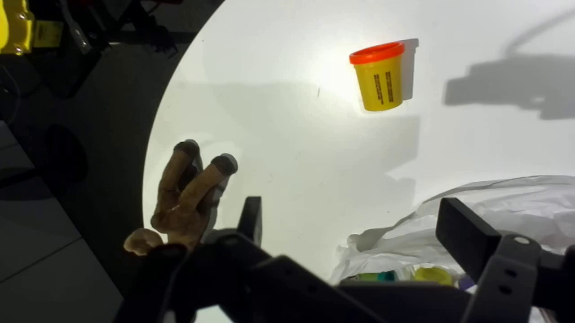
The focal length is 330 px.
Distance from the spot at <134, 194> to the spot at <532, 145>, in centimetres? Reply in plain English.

Estimated: 178.7 cm.

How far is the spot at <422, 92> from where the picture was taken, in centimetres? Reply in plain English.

Roughly 33.2 cm.

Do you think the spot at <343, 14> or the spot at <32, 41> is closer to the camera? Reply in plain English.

Pretty sure it's the spot at <343, 14>.

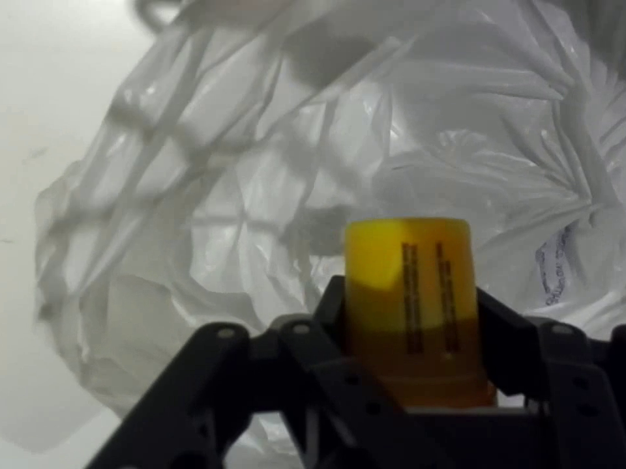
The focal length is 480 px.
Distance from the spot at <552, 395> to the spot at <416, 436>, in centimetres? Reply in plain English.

Estimated: 3.3 cm.

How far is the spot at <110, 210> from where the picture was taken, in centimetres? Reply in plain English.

Roughly 21.9 cm.

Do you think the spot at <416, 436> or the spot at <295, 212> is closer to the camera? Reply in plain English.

Pretty sure it's the spot at <416, 436>.

